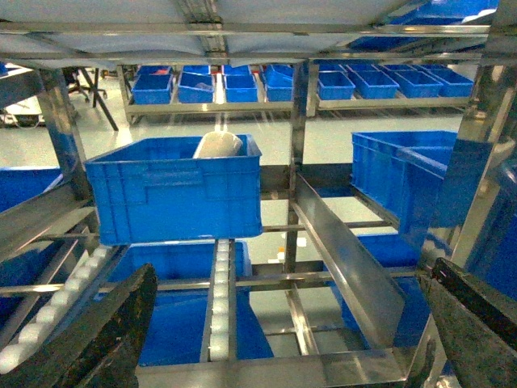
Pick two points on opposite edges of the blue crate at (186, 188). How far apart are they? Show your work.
True span ~ 29.7 cm
Edge pixels: (94, 194), (259, 184)
Span in pixels = sqrt((259 - 94)**2 + (194 - 184)**2) = 165 px
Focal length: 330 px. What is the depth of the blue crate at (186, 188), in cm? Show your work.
Depth = focal length * true span / span in pixels = 330 * 29.7 / 165 = 59.4 cm
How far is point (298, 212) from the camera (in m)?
0.910
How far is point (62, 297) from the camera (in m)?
0.472
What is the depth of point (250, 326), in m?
0.787
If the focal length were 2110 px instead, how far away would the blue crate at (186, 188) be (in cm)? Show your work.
Depth = focal length * true span / span in pixels = 2110 * 29.7 / 165 = 379.8 cm
